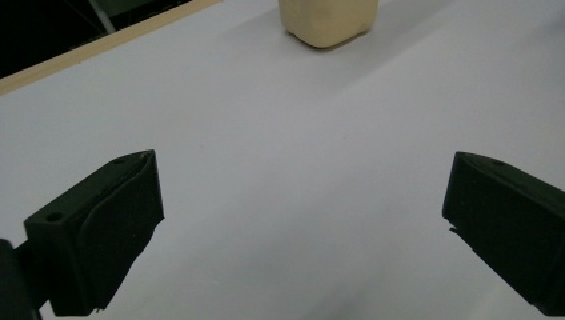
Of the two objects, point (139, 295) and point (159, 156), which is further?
point (159, 156)

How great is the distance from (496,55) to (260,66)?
0.217m

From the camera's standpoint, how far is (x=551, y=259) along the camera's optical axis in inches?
2.44

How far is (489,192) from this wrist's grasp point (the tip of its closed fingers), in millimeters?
58

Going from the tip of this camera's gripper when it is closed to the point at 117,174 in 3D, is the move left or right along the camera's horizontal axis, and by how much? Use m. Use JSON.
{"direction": "left", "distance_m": 0.054}

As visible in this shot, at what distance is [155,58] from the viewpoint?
0.323m

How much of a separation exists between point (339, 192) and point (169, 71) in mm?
224

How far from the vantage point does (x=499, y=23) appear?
29.0 cm

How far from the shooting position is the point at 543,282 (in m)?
0.064

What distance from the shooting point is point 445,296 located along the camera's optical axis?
0.467ft

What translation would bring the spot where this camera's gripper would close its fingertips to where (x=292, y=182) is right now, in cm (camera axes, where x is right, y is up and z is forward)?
(-0.3, -1.3, 8.4)

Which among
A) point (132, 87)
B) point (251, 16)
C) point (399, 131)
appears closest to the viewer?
point (399, 131)

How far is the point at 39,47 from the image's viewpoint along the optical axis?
1.375 metres

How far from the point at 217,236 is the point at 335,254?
71 mm

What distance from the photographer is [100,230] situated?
0.215ft

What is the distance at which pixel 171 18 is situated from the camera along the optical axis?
1.430 ft

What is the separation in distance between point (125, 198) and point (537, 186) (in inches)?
4.08

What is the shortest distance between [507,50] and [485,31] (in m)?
0.036

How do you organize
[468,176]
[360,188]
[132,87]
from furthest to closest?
1. [132,87]
2. [360,188]
3. [468,176]

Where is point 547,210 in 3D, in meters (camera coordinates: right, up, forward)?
(0.057, -0.011, 0.062)

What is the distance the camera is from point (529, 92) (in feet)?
0.736

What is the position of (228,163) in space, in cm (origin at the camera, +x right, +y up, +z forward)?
(-4.0, -0.2, 21.3)

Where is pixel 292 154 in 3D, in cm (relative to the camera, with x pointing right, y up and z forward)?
(0.7, 0.5, 21.2)

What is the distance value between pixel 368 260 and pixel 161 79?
0.847ft

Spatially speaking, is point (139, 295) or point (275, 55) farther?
point (275, 55)

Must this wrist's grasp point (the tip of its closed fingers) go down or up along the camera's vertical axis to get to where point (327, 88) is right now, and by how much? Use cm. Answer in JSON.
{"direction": "up", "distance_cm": 6.5}

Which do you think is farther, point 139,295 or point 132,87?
point 132,87
